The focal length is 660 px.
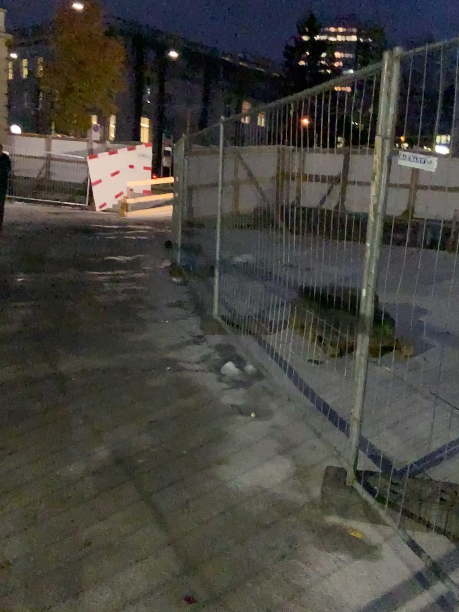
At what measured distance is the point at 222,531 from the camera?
2758 millimetres

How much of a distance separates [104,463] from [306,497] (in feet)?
3.39

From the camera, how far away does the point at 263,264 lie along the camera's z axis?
4.82 metres

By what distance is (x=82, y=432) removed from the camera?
3.70 metres

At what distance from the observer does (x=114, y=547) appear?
2.61 metres

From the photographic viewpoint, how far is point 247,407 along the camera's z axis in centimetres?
421

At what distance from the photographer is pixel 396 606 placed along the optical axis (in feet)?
7.57

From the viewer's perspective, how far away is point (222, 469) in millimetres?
3336

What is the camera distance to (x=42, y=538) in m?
2.64

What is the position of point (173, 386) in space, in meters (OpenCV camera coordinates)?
(-0.39, 0.55, 4.53)

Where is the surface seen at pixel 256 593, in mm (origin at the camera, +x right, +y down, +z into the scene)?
(99, 1043, 2359)

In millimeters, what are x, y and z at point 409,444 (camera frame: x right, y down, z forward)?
(1022, 792, 3715)

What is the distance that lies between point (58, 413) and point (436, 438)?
2.24 meters

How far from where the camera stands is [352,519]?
2.88 metres
